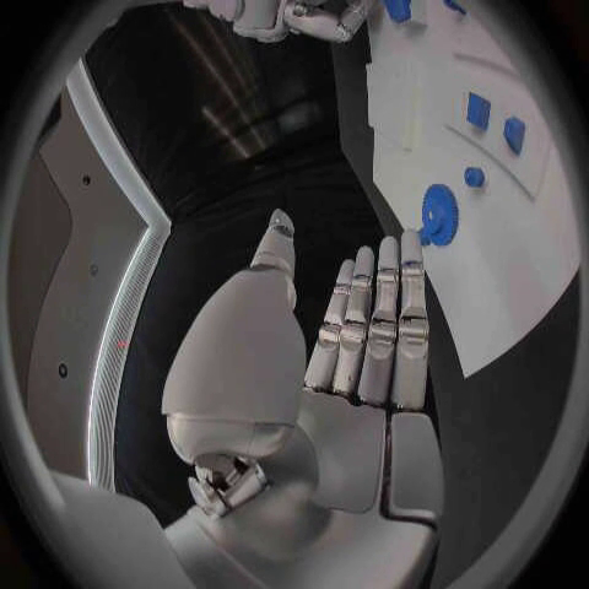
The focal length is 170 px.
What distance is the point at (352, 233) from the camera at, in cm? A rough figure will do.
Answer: 87
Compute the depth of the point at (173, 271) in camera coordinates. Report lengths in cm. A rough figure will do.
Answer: 114
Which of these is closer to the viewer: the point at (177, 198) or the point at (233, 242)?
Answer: point at (233, 242)
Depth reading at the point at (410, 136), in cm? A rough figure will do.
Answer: 16
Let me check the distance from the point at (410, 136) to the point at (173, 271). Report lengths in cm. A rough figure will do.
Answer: 153
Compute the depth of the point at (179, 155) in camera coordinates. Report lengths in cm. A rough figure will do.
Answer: 100
